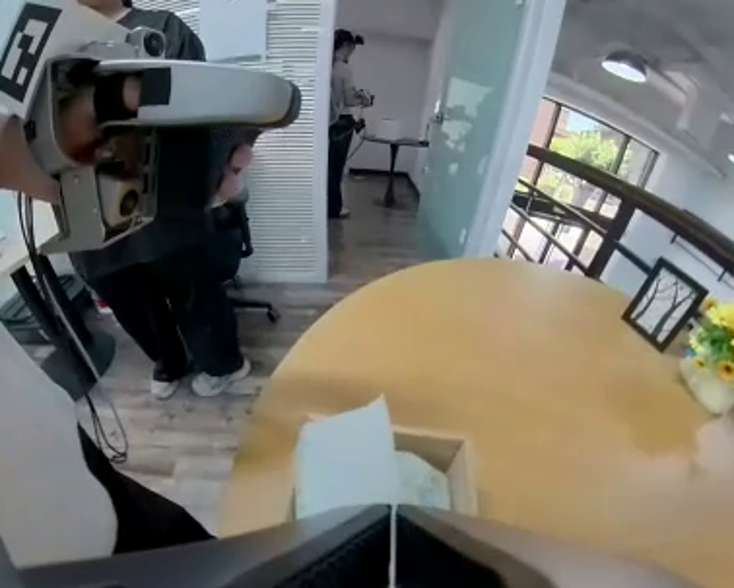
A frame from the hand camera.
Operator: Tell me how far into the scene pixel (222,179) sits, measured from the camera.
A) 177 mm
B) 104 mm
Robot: A
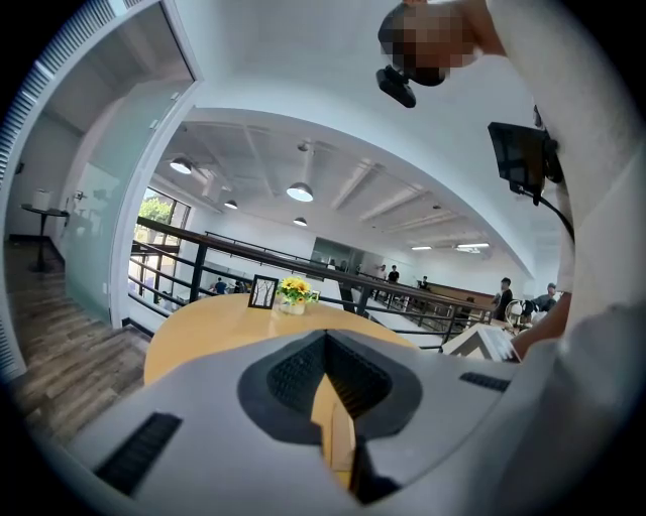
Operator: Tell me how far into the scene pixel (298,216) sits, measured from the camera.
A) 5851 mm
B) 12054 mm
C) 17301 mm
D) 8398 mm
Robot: A
